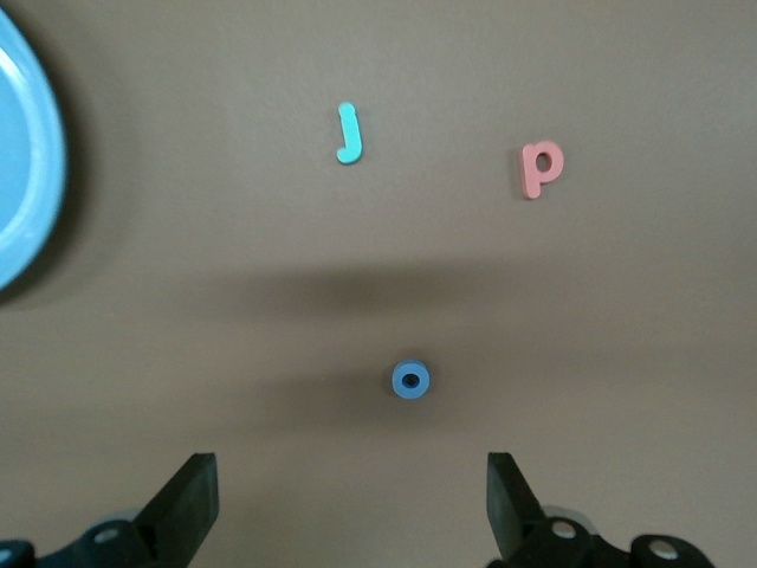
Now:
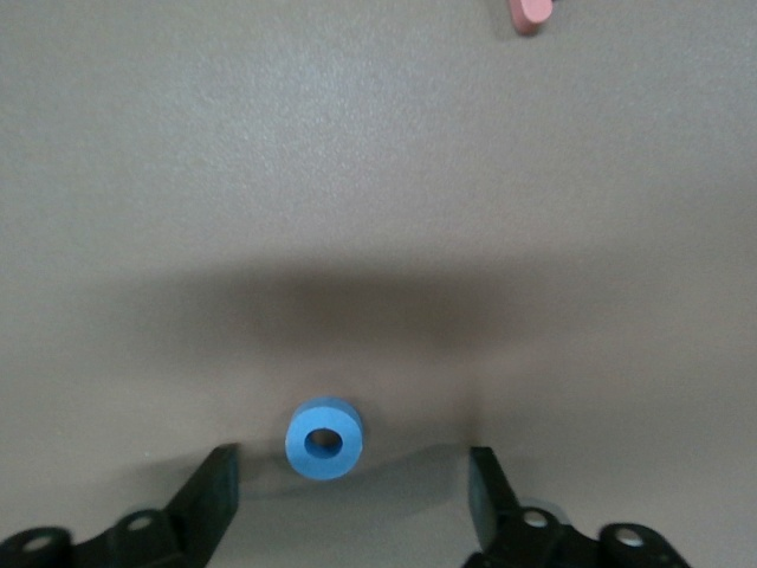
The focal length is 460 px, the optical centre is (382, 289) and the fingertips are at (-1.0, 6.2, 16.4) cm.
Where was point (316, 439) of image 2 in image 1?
[406, 378]
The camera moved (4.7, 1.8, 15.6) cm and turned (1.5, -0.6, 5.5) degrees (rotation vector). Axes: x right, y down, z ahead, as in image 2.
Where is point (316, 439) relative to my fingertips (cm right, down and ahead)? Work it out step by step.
In image 1: (406, 378)
Lens distortion: small
With the camera's turn undone = (406, 378) rotated by (-1.5, 0.6, -5.5) degrees = (420, 388)
Parallax in x = 420 - 316 = 104 px
Pixels from centre = 420 - 382 = 38 px
Depth = (focal length * move right - pixels from centre * move ahead) / parallax = (460 * 4.7 - 38 * 15.6) / 104 = (2162 - 592.8) / 104 = 1569.2 / 104 = 15.1 cm
Right of the camera = (x - centre x) * depth / focal length = (316 - 382) * 15.1 / 460 = -2.2 cm
Down from the camera = (y - centre y) * depth / focal length = (439 - 289) * 15.1 / 460 = 4.9 cm
Offset = (right, down, depth) - fingertips = (-2.2, 4.9, 15.1) - (-1.0, 6.2, 16.4) = (-1.2, -1.3, -1.3) cm
Between the fingers? maybe
